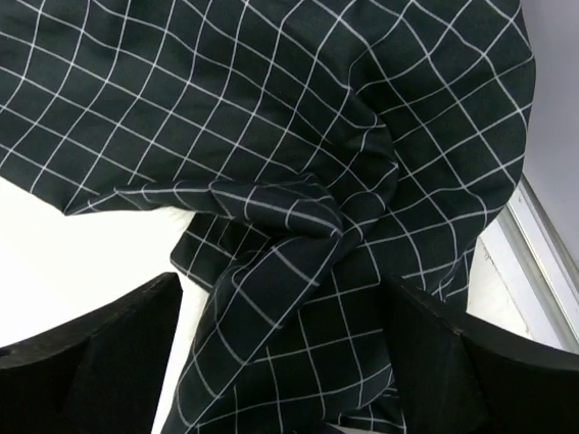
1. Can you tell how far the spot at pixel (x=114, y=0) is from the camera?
17.2 centimeters
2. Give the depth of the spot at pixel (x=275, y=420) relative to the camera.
15.1 centimeters
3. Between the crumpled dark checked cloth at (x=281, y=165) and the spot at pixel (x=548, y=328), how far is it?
16.8 centimeters
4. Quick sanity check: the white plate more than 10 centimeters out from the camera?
I can't find the white plate in this picture.
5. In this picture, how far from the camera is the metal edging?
22.0 centimeters
